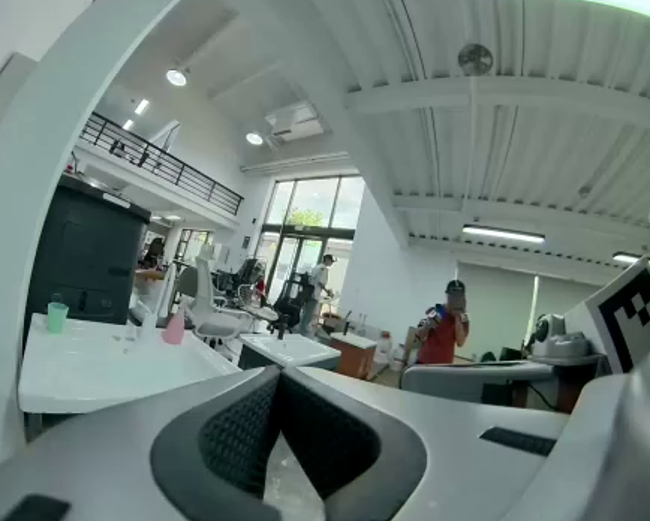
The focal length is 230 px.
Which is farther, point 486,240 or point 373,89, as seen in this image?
point 486,240

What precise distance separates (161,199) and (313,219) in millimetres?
4471

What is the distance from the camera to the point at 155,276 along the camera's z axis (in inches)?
51.33

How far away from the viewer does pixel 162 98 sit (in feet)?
13.311

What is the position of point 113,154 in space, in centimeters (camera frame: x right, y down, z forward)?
(-488.7, -260.6, 359.3)

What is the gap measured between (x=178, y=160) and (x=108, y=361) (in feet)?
20.895

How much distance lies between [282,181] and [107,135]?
5247 millimetres

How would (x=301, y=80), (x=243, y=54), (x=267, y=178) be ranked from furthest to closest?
(x=267, y=178) > (x=243, y=54) > (x=301, y=80)

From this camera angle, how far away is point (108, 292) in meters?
0.717

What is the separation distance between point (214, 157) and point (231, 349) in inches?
247.06

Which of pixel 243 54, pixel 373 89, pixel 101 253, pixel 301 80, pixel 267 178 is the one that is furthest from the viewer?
pixel 267 178

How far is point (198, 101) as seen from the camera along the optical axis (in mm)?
4865

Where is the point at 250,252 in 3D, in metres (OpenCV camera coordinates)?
(-2.274, -0.261, 6.687)

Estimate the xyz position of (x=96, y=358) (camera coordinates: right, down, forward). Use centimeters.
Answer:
(-74.6, 34.1, 48.0)

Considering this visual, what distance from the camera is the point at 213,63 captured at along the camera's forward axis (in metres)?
3.873

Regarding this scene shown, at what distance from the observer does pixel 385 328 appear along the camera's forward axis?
4836mm

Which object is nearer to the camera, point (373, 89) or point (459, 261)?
point (373, 89)

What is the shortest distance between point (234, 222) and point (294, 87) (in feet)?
14.736

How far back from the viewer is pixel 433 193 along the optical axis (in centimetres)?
320.5

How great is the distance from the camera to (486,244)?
4372 millimetres

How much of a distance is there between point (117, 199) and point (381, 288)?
4.963 metres

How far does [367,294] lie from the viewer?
5.145 m
